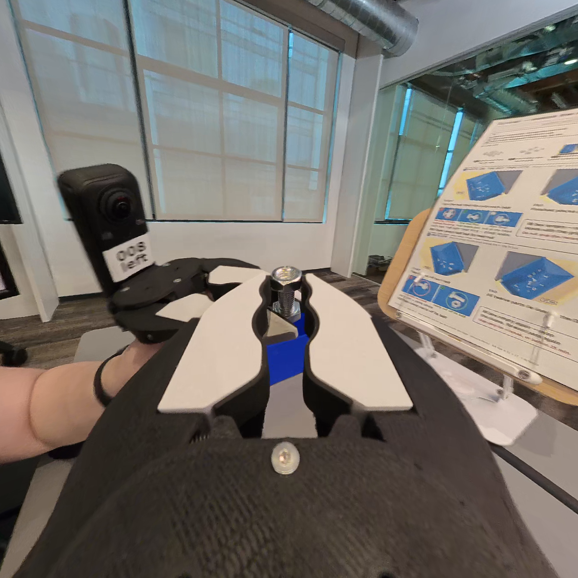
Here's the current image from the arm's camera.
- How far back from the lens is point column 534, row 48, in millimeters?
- Roughly 2523 millimeters.
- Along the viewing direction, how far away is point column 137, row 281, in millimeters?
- 196 millimeters.
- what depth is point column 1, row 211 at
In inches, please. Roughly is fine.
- Depth: 37 inches.
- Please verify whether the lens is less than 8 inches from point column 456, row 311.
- no
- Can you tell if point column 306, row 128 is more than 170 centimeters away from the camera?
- yes
